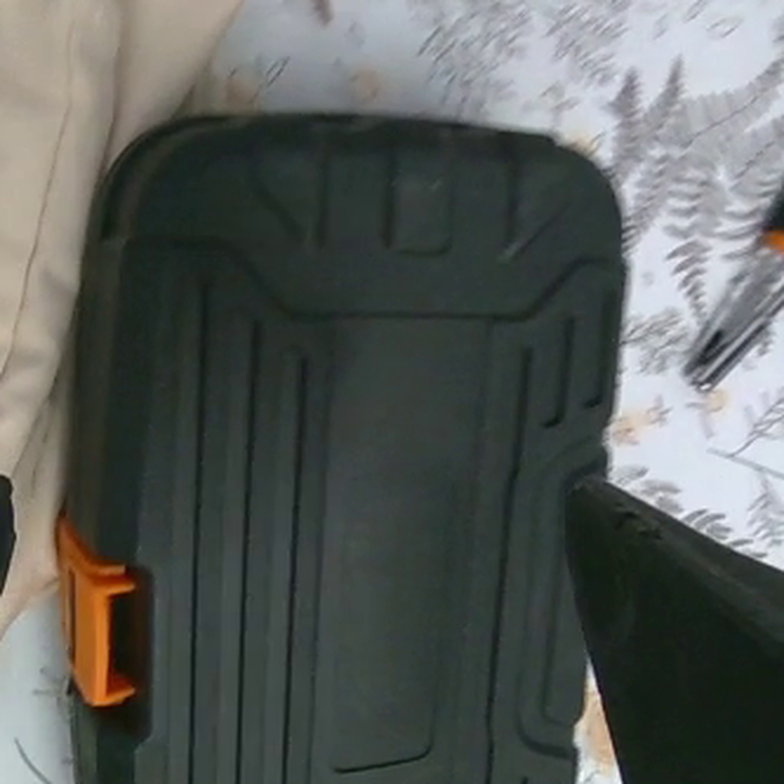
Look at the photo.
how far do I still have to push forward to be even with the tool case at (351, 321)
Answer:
About 0.065 meters
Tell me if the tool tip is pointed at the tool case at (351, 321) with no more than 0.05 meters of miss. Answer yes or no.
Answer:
Yes
